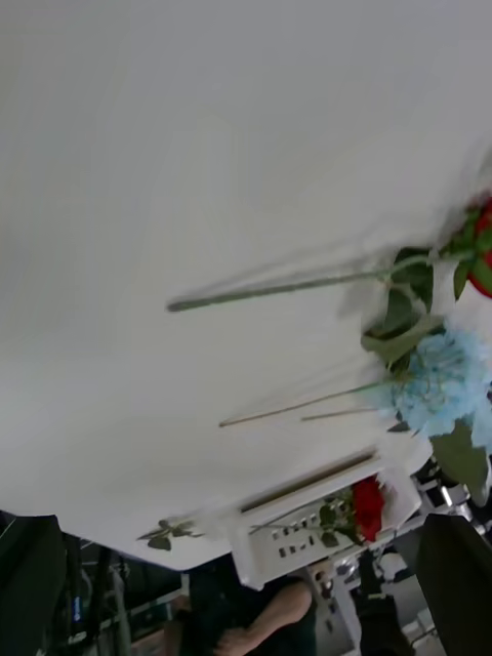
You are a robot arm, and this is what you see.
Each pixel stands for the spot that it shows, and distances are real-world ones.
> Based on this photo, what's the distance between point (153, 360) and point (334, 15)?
About 26.0 cm, straight-line.
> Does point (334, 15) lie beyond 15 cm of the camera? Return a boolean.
true
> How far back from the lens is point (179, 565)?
It's about 100.8 cm away.
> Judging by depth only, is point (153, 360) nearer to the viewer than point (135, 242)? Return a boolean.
false
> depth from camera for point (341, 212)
Roughly 28.5 cm.
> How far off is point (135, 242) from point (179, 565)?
Roughly 100.8 cm in a straight line.
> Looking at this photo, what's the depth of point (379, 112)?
I'd estimate 23.4 cm.
